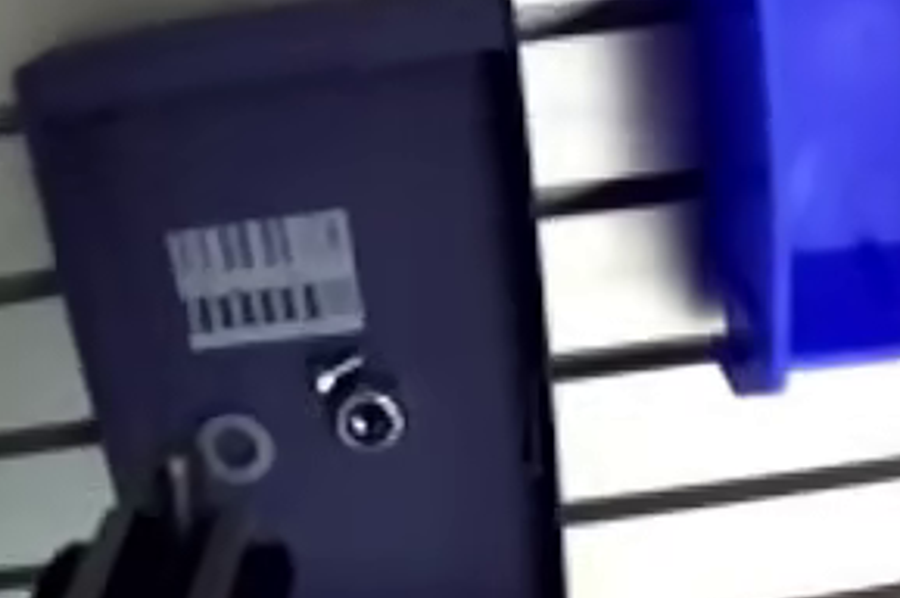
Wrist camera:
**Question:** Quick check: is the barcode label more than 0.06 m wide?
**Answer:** No

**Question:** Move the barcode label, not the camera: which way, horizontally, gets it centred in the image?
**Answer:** Right

